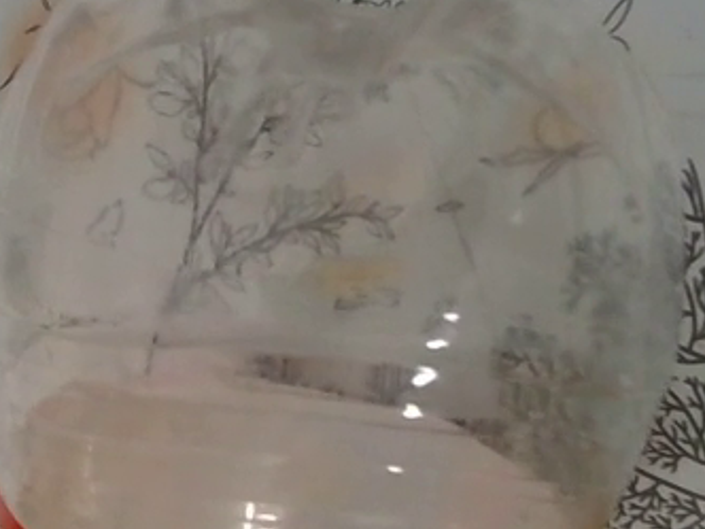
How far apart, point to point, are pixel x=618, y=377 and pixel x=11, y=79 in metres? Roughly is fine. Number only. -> 0.09
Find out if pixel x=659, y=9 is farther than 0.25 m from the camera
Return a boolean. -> false
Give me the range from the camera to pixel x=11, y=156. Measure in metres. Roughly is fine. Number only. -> 0.12
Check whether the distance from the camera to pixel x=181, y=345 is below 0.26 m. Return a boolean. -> true
